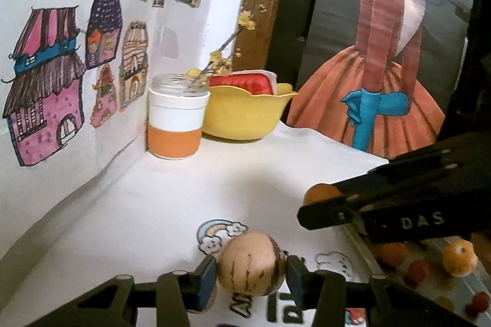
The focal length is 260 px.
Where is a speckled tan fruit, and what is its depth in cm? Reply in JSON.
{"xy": [251, 261], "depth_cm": 15.1}
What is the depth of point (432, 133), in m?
0.781
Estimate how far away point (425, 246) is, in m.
0.276
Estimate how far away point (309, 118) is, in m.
0.795
